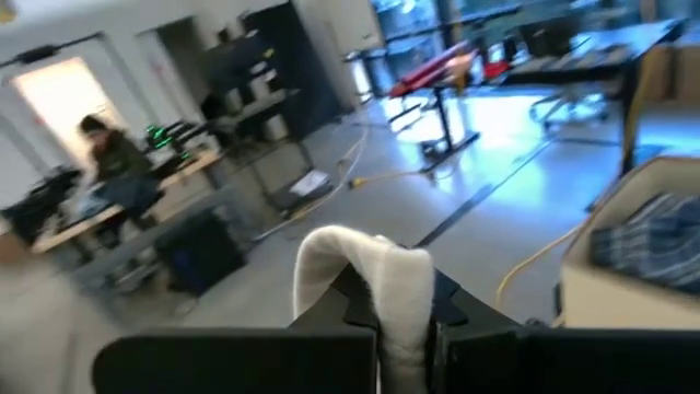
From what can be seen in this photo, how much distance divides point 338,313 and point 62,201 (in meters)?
3.473

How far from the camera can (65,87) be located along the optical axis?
332.0cm

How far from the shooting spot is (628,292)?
399mm

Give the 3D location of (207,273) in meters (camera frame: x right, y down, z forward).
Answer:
(-1.119, 0.551, 2.707)

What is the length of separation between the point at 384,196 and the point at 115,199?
2.015 meters

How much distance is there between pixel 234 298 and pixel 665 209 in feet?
8.119

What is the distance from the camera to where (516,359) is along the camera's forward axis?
38 millimetres

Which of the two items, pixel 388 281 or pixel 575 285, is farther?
pixel 575 285

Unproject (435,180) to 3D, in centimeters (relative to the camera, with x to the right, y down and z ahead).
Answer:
(66.9, -17.1, 286.4)

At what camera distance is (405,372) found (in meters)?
0.069

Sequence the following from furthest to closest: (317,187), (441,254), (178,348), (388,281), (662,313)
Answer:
(317,187), (441,254), (662,313), (388,281), (178,348)

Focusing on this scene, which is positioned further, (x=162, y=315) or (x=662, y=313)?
(x=162, y=315)

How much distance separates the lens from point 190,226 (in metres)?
2.632

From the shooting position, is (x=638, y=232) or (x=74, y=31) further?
(x=74, y=31)

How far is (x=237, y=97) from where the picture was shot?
318.7 cm

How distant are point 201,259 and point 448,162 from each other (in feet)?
7.049

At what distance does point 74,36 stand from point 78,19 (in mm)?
170

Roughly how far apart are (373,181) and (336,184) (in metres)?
0.374

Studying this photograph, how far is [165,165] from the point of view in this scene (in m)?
2.855

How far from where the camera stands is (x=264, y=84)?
3.253 m

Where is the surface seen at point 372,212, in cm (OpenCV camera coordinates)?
(15.2, 9.1, 278.1)

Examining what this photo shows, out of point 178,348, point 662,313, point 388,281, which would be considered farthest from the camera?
point 662,313

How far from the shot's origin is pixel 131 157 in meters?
2.750
